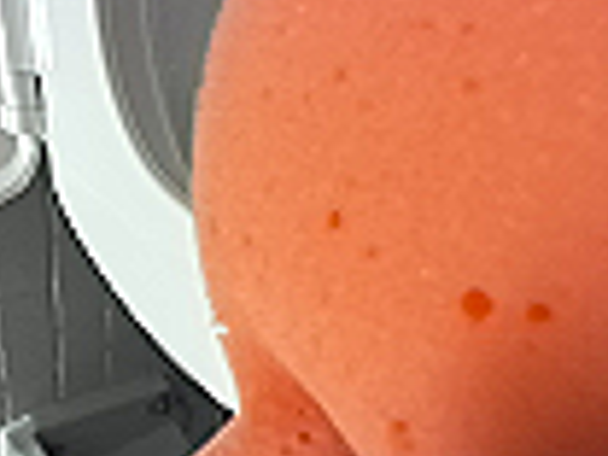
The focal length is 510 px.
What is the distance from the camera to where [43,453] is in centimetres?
78.1

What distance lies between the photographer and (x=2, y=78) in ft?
1.07

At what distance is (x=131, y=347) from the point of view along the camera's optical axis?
918mm

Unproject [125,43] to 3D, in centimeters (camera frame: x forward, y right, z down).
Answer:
(29.3, -9.8, -10.2)

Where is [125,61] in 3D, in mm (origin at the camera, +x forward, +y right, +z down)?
(292, -98, -92)

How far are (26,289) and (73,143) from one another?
0.49 meters

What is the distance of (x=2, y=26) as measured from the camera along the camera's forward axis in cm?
31.4

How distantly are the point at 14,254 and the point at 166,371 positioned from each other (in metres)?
0.41

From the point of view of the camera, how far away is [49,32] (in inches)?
12.33

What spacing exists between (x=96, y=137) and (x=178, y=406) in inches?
33.70

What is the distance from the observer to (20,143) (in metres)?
0.34

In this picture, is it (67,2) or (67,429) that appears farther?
(67,429)

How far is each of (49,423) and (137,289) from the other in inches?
26.52

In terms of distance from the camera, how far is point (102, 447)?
0.92 meters

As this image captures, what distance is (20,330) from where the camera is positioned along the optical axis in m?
0.75

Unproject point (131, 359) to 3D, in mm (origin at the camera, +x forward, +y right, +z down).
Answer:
(929, -307, 237)

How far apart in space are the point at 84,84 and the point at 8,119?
69 mm

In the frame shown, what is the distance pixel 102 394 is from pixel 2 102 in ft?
2.30

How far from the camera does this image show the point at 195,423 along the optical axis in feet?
3.79

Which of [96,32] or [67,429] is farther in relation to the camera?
[67,429]
